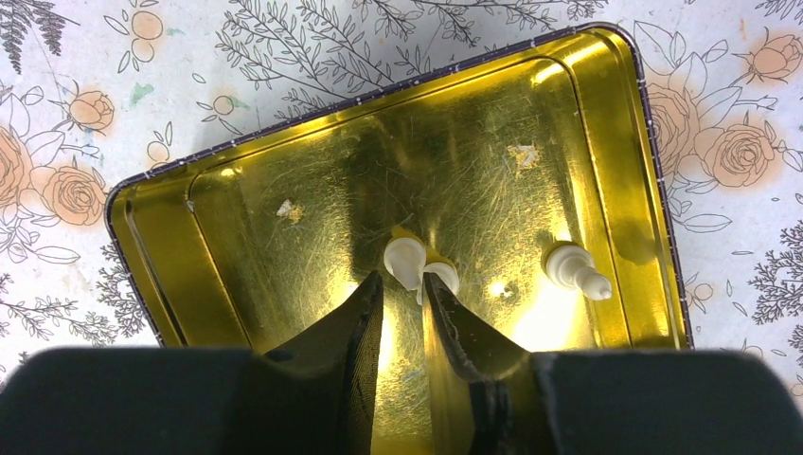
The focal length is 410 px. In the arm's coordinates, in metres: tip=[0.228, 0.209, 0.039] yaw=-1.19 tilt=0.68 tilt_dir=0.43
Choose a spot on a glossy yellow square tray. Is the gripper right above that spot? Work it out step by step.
Glossy yellow square tray: at (491, 156)
Going straight down, the gripper lands at: (405, 268)
Offset right in the image ≈ 0.036 m
Offset up in the image ≈ 0.045 m
Image right, in the arm's axes = (cos(yaw), sin(yaw)) = (cos(-1.19), sin(-1.19)) = (0.372, -0.928)
Image up, in the arm's axes = (-sin(yaw), cos(yaw)) = (0.928, 0.372)
Move = offset right × image right + offset up × image up = 0.036 × (0.372, -0.928) + 0.045 × (0.928, 0.372) = (0.055, -0.017) m
Target = tip + move = (0.228, 0.209) + (0.055, -0.017) = (0.283, 0.192) m
Length of the move = √(0.055² + (-0.017)²) = 0.058 m
Lined up (within 0.02 m)? 0.058 ≥ 0.02, so no
